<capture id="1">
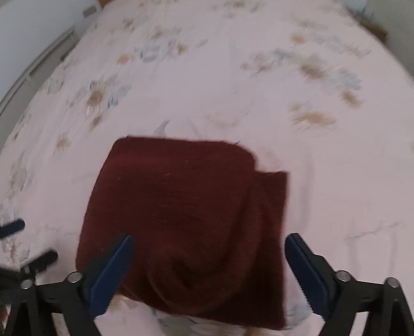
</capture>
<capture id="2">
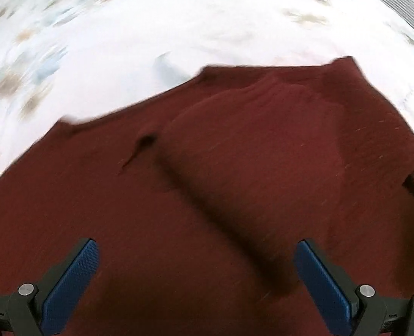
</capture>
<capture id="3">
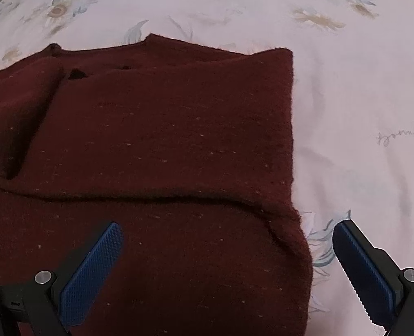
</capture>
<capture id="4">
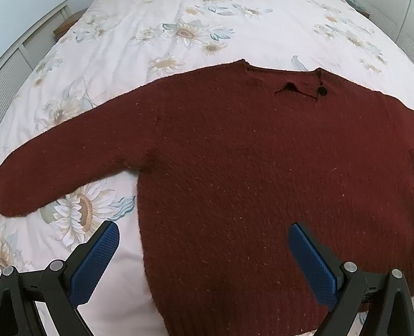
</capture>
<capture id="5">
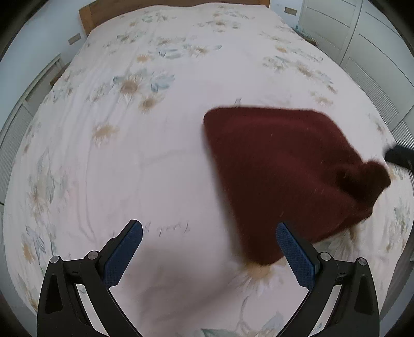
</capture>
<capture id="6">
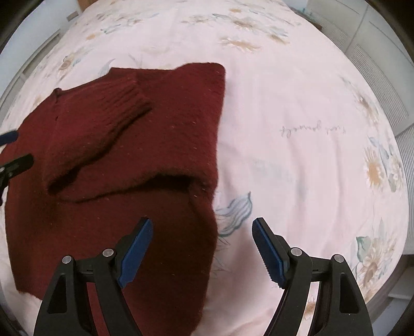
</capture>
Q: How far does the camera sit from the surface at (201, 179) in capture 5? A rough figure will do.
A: roughly 24 centimeters
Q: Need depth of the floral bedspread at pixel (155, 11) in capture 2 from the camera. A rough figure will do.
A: roughly 35 centimeters
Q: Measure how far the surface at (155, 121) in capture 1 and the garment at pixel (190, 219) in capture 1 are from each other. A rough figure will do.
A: roughly 23 centimeters
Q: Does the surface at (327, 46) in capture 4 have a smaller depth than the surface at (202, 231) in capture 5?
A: no
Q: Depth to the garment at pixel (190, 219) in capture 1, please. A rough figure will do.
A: roughly 20 centimeters
